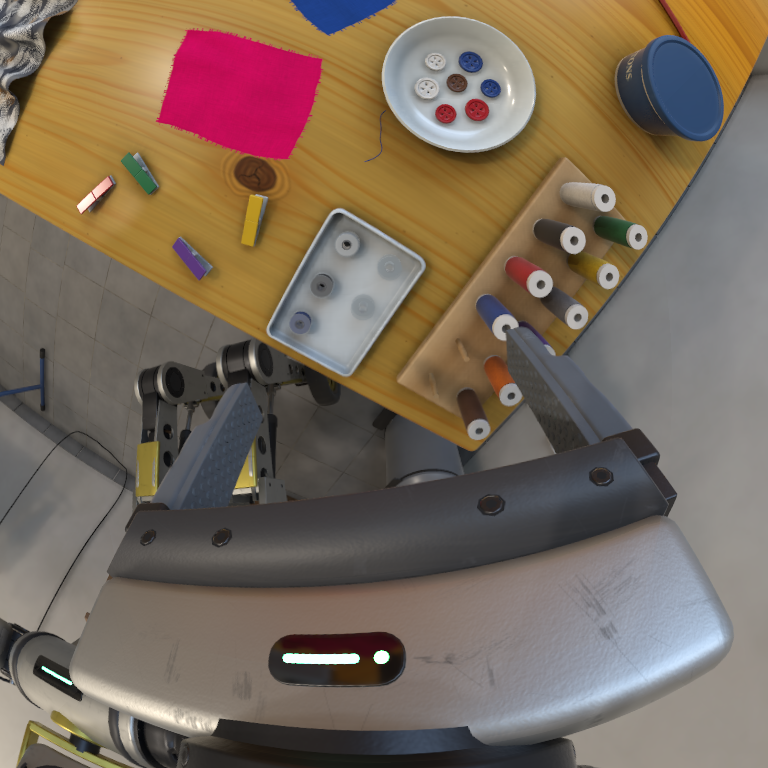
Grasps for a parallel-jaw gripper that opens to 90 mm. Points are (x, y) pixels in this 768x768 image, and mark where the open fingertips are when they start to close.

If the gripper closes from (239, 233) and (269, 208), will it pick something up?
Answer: No

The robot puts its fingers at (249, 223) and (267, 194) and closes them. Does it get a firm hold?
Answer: No

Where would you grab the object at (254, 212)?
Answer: [[235, 215], [272, 227]]

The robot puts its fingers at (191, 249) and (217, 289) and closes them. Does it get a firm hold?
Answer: No

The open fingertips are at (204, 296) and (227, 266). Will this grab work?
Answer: No

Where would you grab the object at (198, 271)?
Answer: [[181, 270], [202, 243]]

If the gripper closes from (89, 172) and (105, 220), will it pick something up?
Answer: Yes

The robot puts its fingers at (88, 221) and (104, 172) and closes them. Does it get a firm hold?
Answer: No

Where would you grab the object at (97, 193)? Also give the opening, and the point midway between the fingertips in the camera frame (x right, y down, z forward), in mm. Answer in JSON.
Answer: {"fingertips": [[91, 181], [105, 207]], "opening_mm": 34, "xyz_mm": [-276, -183, 245]}

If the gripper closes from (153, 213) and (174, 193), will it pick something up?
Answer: No

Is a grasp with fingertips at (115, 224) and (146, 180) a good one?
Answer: No

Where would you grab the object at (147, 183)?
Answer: [[130, 185], [155, 161]]

